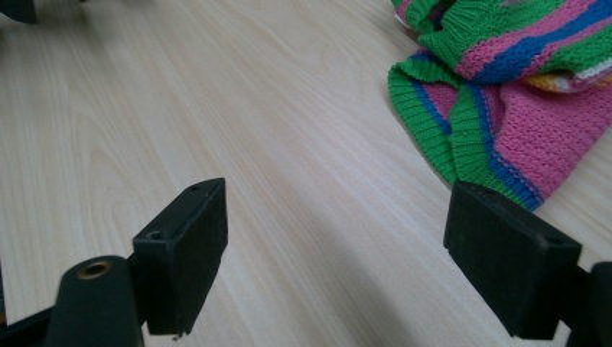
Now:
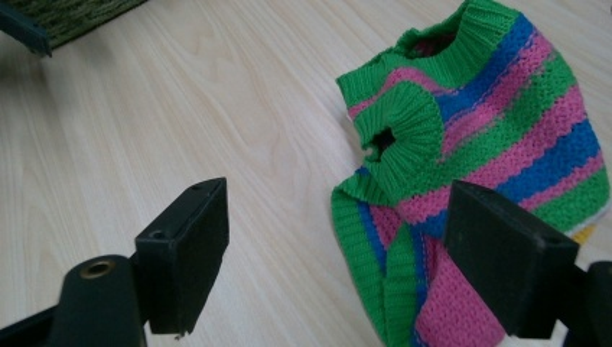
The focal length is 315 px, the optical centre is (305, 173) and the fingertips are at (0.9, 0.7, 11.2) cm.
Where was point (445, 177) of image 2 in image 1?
[508, 21]
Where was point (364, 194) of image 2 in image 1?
[419, 73]
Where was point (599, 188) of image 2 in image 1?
out of view
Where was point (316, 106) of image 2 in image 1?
[360, 21]
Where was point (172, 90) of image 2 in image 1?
[216, 18]
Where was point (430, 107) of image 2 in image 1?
out of view
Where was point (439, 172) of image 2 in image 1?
[503, 16]
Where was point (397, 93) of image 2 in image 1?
out of view
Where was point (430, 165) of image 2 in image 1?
[495, 9]
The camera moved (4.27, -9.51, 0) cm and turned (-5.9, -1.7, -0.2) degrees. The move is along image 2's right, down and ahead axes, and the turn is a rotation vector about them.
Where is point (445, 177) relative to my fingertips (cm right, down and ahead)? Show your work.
Match in image 1: (508, 21)
Lens distortion: small
Corrected for the turn = (508, 21) rotated by (5.9, 1.7, 0.2) degrees = (535, -24)
Parallax in y = -24 - 177 = -201 px
Pixels from centre = -24 - 173 = -197 px
Depth = (focal length × move down - pixels from centre × move ahead) / parallax = (315 × (-9.51) - (-197) × 0) / (-201) = (-2995.65 - 0) / (-201) = -2995.65 / (-201) = 14.9 cm
Right of the camera = (x - centre x) × depth / focal length = (445 - 305) × 14.9 / 315 = 6.6 cm
Down from the camera = (y - centre y) × depth / focal length = (177 - 173) × 14.9 / 315 = 0.2 cm
Offset = (right, down, depth) - fingertips = (6.6, 0.2, 14.9) - (0.9, 0.7, 11.2) = (5.7, -0.5, 3.7) cm
Would closing now pinch that exact spot? no
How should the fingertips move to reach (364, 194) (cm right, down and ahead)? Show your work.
Match in image 1: (419, 73)
Lens distortion: small
Corrected for the turn = (419, 73) rotated by (5.9, 1.7, 0.2) degrees = (435, 35)
Parallax in y = 35 - 194 = -159 px
Pixels from centre = 35 - 173 = -138 px
Depth = (focal length × move down - pixels from centre × move ahead) / parallax = (315 × (-9.51) - (-138) × 0) / (-159) = (-2995.65 - 0) / (-159) = -2995.65 / (-159) = 18.8 cm
Right of the camera = (x - centre x) × depth / focal length = (364 - 305) × 18.8 / 315 = 3.5 cm
Down from the camera = (y - centre y) × depth / focal length = (194 - 173) × 18.8 / 315 = 1.3 cm
Offset = (right, down, depth) - fingertips = (3.5, 1.3, 18.8) - (0.9, 0.7, 11.2) = (2.6, 0.6, 7.6) cm
Would closing now pinch that exact spot? no
